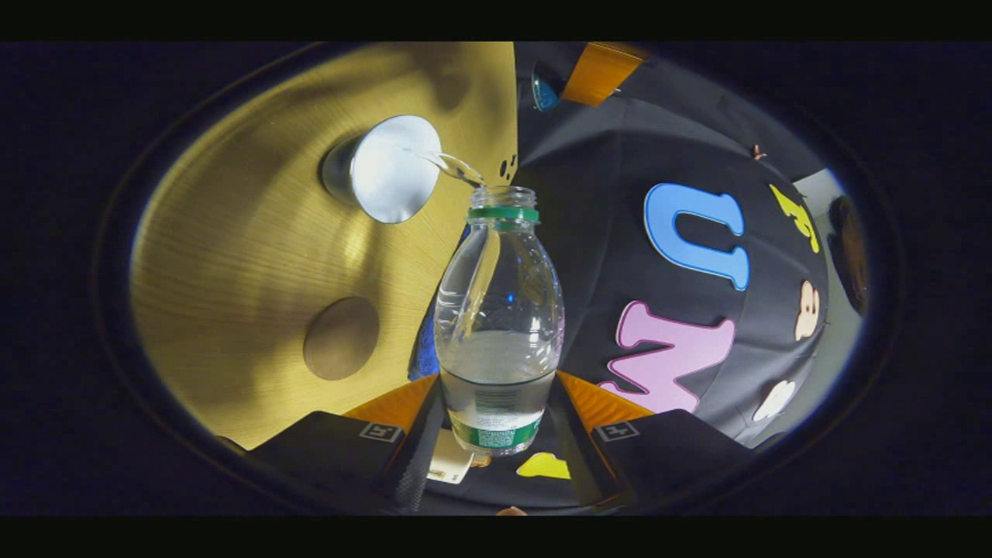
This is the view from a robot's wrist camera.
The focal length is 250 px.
**Question:** Could you tell me the width of the bottle located at column 497, row 307? (in cm) Round it.
**Answer:** 6

**Question:** I want to know how far the bottle located at column 497, row 307 is from the camera. (in cm) Round it.
**Answer:** 10

